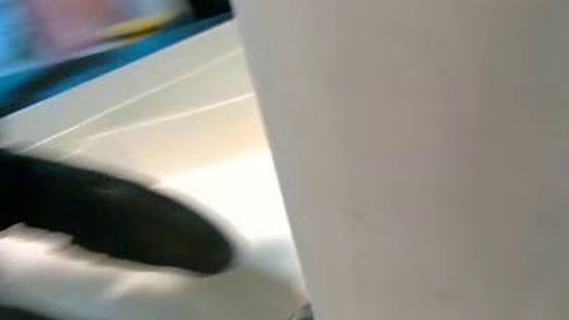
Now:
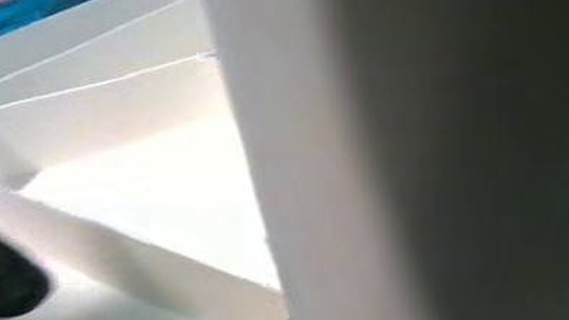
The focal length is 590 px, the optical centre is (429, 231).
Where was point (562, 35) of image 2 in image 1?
out of view
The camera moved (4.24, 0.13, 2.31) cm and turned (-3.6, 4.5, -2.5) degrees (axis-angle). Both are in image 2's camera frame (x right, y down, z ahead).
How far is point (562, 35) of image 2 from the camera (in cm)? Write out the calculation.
Same point in image 1: out of view, so can't triangulate
Estimated depth ≈ 4.4 cm
